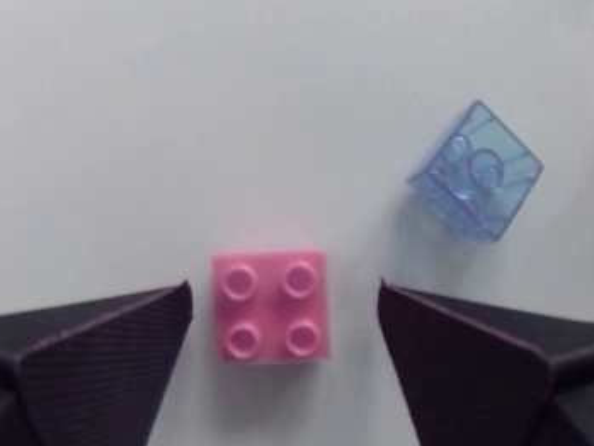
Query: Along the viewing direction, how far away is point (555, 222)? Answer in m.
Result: 0.127 m from the camera.
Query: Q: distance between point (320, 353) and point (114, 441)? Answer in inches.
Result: Around 2.4 in, point to point.
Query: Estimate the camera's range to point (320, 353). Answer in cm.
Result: About 10.4 cm from the camera.
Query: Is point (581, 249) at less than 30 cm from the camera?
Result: yes
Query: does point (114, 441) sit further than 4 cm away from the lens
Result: yes
